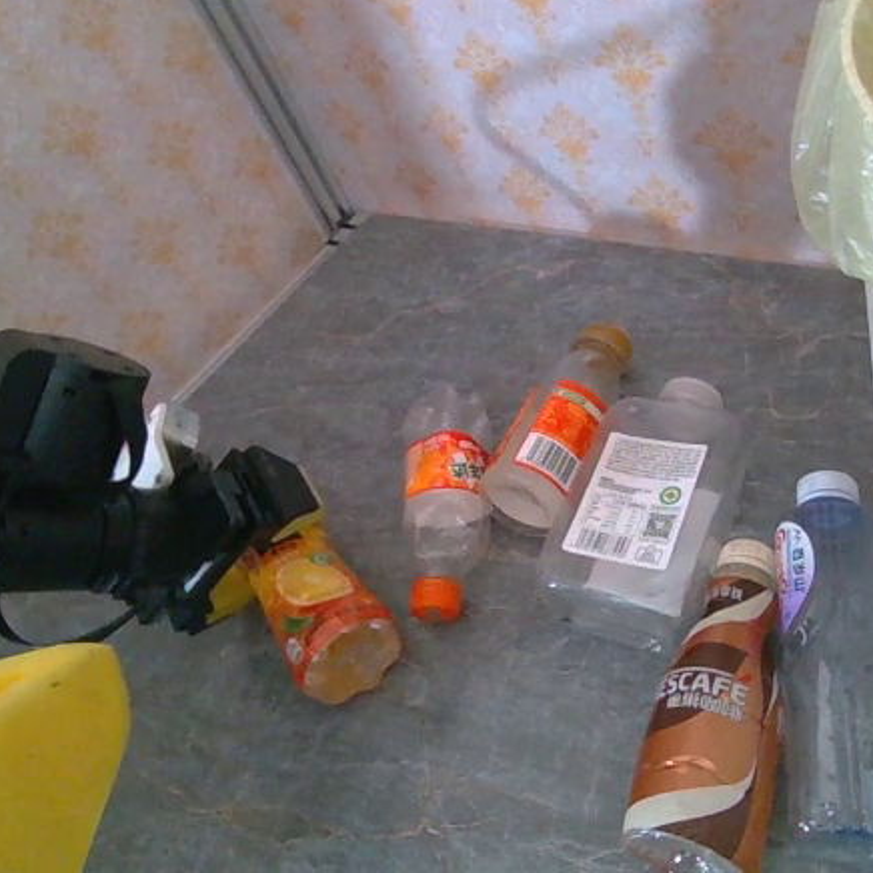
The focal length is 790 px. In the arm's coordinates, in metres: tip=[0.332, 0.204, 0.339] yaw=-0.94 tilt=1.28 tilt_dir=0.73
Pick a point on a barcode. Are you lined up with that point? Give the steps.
Barcode: at (547, 453)
Where the gripper would land, going straight down: below the picture
Offset right in the picture ≈ -0.061 m
Offset up in the picture ≈ 0.269 m
Picture right, in the arm's axes = (cos(yaw), sin(yaw)) = (cos(-0.94), sin(-0.94)) = (0.590, -0.808)
Picture up, in the arm's axes = (-sin(yaw), cos(yaw)) = (0.808, 0.590)
Move = offset right · picture right + offset up · picture up = -0.061 · (0.590, -0.808) + 0.269 · (0.808, 0.590) = (0.181, 0.208) m
Target = tip + move = (0.332, 0.204) + (0.181, 0.208) = (0.513, 0.412) m
Distance to move = √(0.181² + 0.208²) = 0.276 m
Lined up (within 0.02 m)? 0.276 ≥ 0.02, so no
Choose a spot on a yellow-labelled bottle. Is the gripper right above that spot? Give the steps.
Yellow-labelled bottle: at (333, 627)
Where the gripper would land, going straight down: below the picture
Offset right in the picture ≈ -0.189 m
Offset up in the picture ≈ 0.177 m
Picture right, in the arm's axes = (cos(yaw), sin(yaw)) = (cos(-0.94), sin(-0.94)) = (0.590, -0.808)
Picture up, in the arm's axes = (-sin(yaw), cos(yaw)) = (0.808, 0.590)
Move = offset right · picture right + offset up · picture up = -0.189 · (0.590, -0.808) + 0.177 · (0.808, 0.590) = (0.032, 0.257) m
Target = tip + move = (0.332, 0.204) + (0.032, 0.257) = (0.364, 0.461) m
Distance to move = √(0.032² + 0.257²) = 0.259 m
Lined up (within 0.02 m)? 0.259 ≥ 0.02, so no
